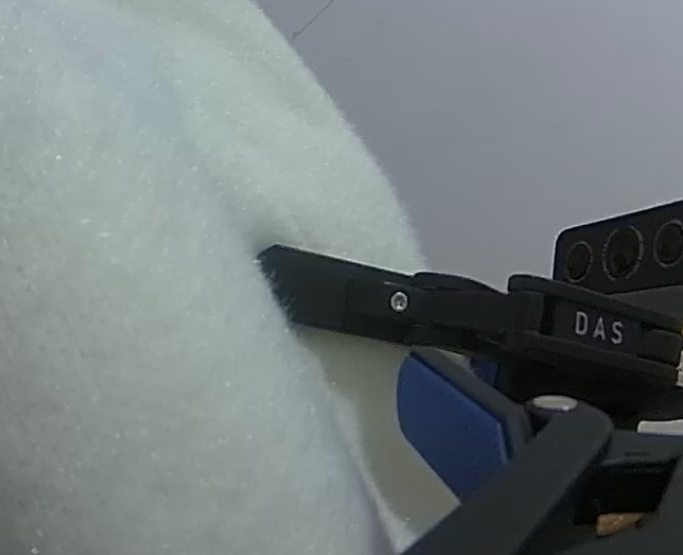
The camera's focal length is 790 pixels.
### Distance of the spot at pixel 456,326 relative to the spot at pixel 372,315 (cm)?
2.6 centimeters

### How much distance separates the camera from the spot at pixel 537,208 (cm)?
139.8 centimeters

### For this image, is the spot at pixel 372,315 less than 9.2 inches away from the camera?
Yes

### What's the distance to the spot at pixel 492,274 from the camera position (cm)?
142.3 centimeters

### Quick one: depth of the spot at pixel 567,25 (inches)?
53.8 inches

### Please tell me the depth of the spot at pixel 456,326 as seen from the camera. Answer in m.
0.198 meters

